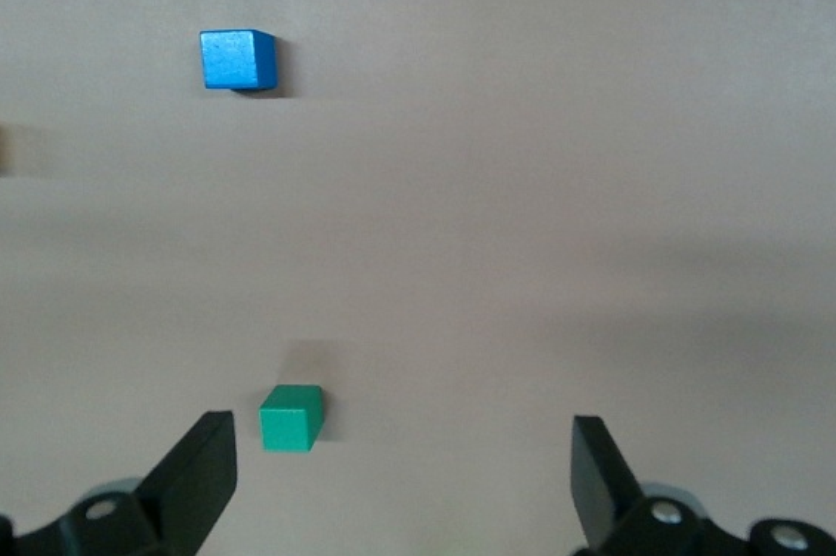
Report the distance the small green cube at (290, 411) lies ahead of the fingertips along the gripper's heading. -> 38.1 centimeters
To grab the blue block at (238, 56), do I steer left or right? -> Left
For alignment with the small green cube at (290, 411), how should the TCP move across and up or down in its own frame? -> 14.0 centimeters to the left / 17.3 centimeters down
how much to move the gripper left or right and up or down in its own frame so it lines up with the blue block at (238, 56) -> 16.9 centimeters to the left / 16.4 centimeters up
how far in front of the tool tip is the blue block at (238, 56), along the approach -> 36.0 centimeters
